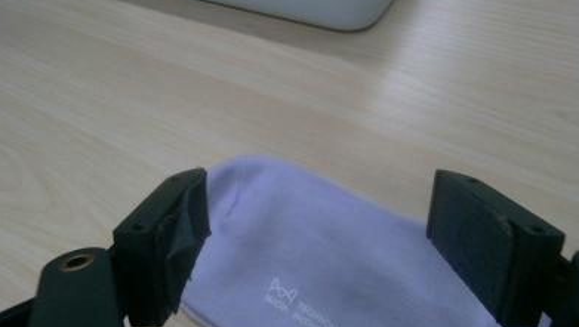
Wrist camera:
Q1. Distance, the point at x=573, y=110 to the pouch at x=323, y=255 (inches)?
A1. Roughly 6.7 in in a straight line.

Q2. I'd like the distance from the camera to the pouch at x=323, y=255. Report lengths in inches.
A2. Looks like 6.0 in.

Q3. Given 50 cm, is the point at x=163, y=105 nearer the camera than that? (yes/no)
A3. yes

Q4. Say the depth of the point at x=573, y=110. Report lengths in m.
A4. It's roughly 0.187 m from the lens.

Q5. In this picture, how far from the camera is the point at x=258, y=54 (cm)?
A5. I'd estimate 24.5 cm.

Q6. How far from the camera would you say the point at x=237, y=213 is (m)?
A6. Looks like 0.170 m.

